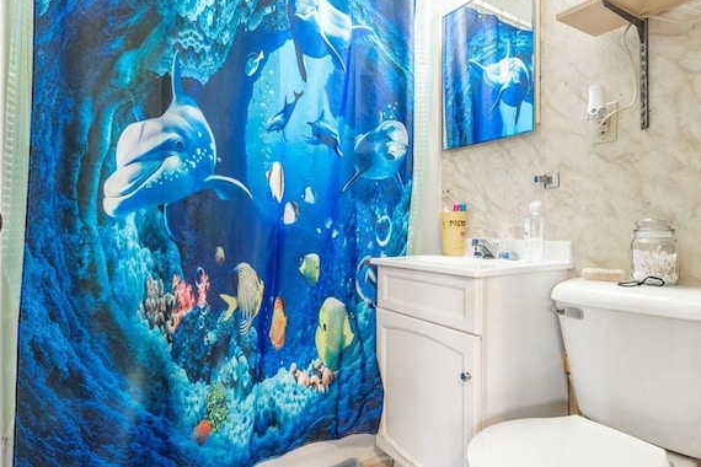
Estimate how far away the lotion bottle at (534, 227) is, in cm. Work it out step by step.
Edge pixels: (535, 200), (532, 261)
Real size: about 20.9 cm
Apparent size = sqrt((535 - 532)^2 + (261 - 200)^2) = 61 px
Focal length: about 400 px
Depth = focal length * real size / apparent size = 400 * 20.9 / 61 = 137.0 cm
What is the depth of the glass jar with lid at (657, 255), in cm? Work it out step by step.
Edge pixels: (664, 220), (664, 284)
Real size: about 16.9 cm
Apparent size = 284 - 220 = 64 px
Depth = focal length * real size / apparent size = 400 * 16.9 / 64 = 105.6 cm
